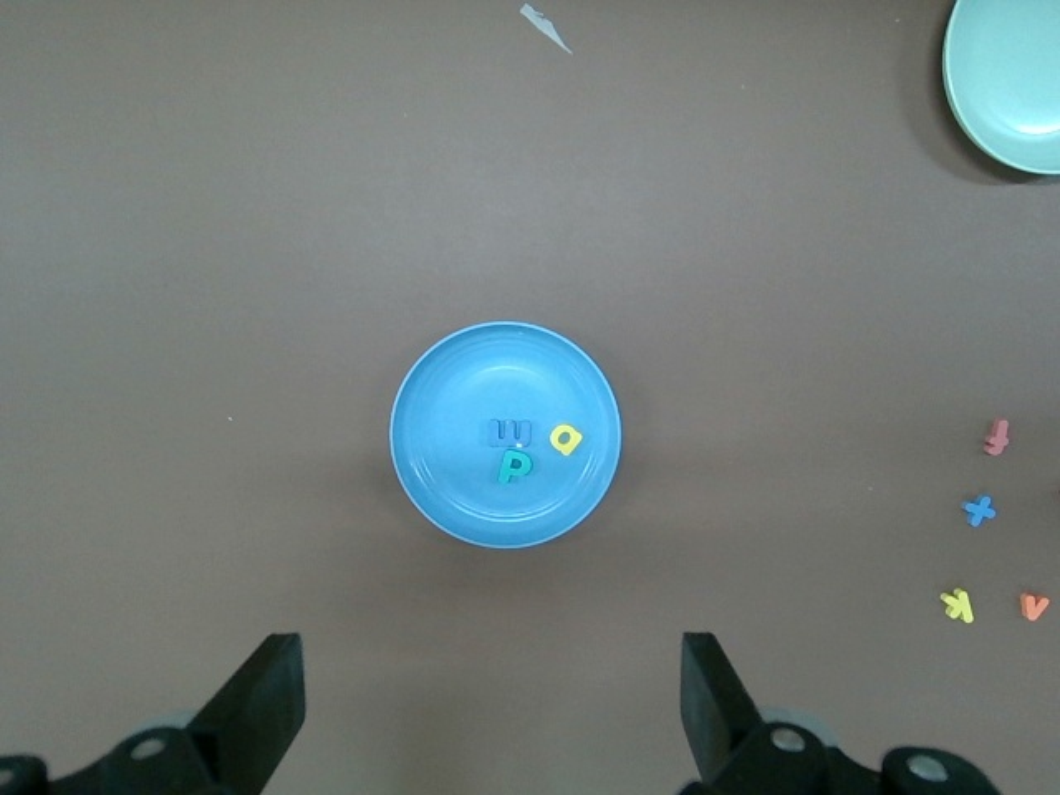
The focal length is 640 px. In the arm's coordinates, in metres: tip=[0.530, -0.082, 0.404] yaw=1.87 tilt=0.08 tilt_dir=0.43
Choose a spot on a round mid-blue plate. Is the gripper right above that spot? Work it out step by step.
Round mid-blue plate: pixel (505, 423)
Spot straight below the gripper: (518, 398)
Offset right in the image ≈ -0.012 m
Offset up in the image ≈ -0.021 m
Image right, in the arm's axes = (cos(yaw), sin(yaw)) = (cos(1.87), sin(1.87)) = (-0.295, 0.956)
Image up, in the arm's axes = (-sin(yaw), cos(yaw)) = (-0.956, -0.295)
Move = offset right × image right + offset up × image up = -0.012 × (-0.295, 0.956) + (-0.021) × (-0.956, -0.295) = (0.024, -0.005) m
New position = tip + move = (0.530, -0.082) + (0.024, -0.005) = (0.554, -0.087) m
Distance to move = √(0.024² + (-0.005)²) = 0.025 m
Lined up (within 0.02 m)? 0.025 ≥ 0.02, so no
